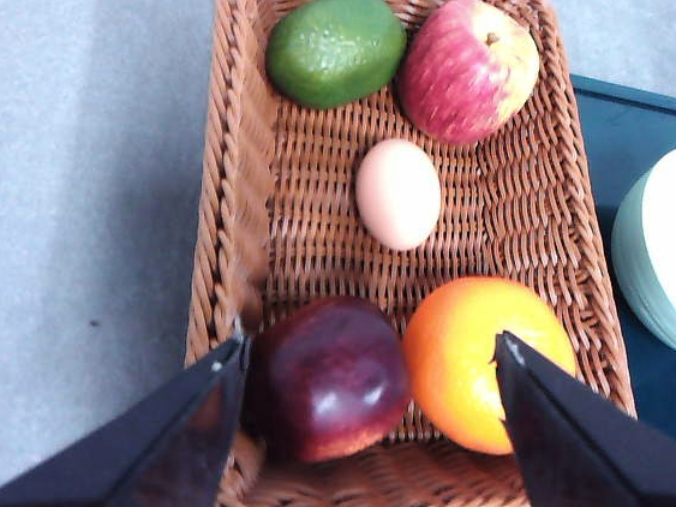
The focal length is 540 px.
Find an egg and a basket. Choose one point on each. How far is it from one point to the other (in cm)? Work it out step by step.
Egg: pixel (398, 179), depth ~ 27.0 cm
Basket: pixel (282, 243), depth ~ 27.4 cm
Offset across the image ~ 6.6 cm
Depth offset = 27.4 - 27.0 = 0.4 cm
Straight-line distance = sqrt(offset across the image**2 + depth offset**2) = sqrt(6.6**2 + 0.4**2) = 6.6 cm
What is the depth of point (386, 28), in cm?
27.9
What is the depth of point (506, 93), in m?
0.28
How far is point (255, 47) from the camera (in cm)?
26.5
